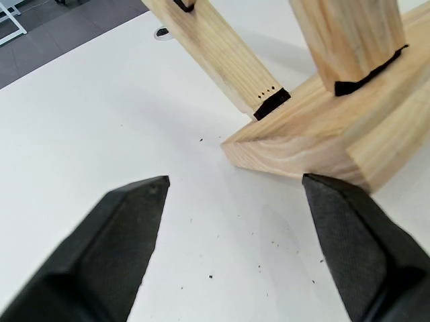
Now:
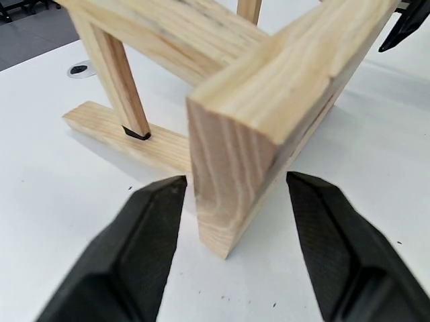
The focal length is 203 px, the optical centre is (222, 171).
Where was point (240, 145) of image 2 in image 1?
moved
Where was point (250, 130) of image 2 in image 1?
moved
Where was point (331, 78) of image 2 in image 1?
moved
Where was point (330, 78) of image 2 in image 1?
moved
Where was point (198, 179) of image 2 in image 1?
moved
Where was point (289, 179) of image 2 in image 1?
on the gripper
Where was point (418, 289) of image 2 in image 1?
on the gripper
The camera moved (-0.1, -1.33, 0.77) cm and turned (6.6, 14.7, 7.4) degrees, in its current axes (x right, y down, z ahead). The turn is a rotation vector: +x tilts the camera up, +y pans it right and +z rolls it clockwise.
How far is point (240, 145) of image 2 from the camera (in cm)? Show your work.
In image 1: it moved, so can't triangulate
Estimated depth ≈ 6.5 cm
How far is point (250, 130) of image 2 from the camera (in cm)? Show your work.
In image 1: it moved, so can't triangulate
Estimated depth ≈ 6.0 cm
